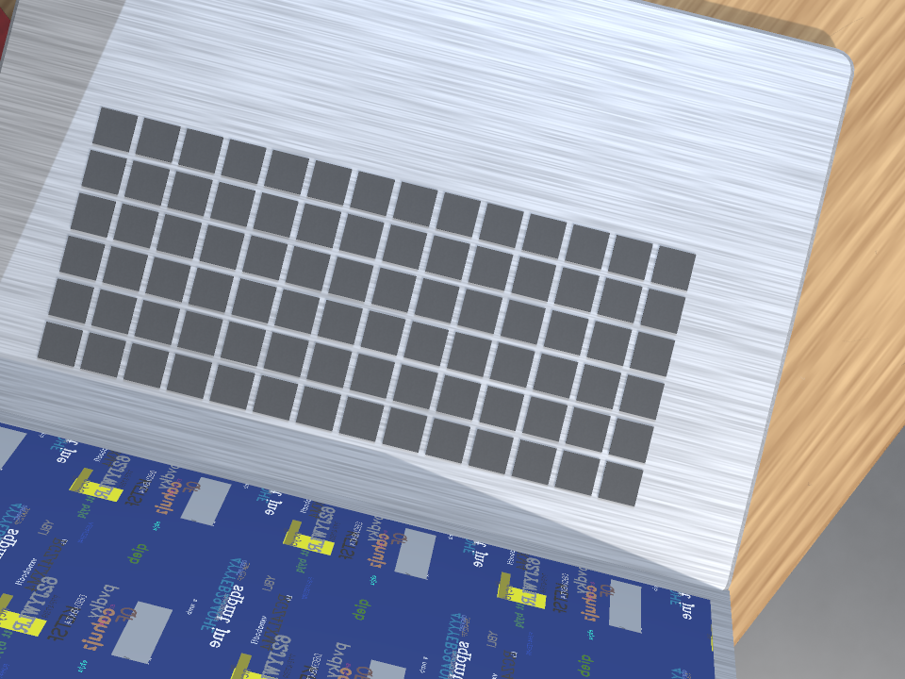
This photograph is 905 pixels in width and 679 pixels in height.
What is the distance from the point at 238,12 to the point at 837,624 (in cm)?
90.2

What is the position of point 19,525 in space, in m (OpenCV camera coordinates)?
(-0.166, 0.071, 0.587)

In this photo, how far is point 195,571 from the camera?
23.08 inches

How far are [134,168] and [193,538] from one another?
0.540 feet

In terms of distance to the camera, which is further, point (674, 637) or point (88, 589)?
point (674, 637)

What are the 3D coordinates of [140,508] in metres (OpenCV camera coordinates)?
(-0.125, 0.068, 0.614)

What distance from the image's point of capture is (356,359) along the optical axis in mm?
655

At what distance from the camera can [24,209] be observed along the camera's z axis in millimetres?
657

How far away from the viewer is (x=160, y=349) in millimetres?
655

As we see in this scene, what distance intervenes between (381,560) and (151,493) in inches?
3.86

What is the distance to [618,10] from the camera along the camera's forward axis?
66.0 cm

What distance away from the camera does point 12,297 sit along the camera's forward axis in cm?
65.6

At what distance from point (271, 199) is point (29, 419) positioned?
0.457 ft

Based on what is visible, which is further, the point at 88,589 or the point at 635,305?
the point at 635,305

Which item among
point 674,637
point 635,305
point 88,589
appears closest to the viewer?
point 88,589

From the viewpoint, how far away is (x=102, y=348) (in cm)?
65.4

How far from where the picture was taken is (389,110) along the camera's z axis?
2.160 feet

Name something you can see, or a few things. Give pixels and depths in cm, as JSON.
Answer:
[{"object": "laptop", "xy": [392, 332], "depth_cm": 65.5}]
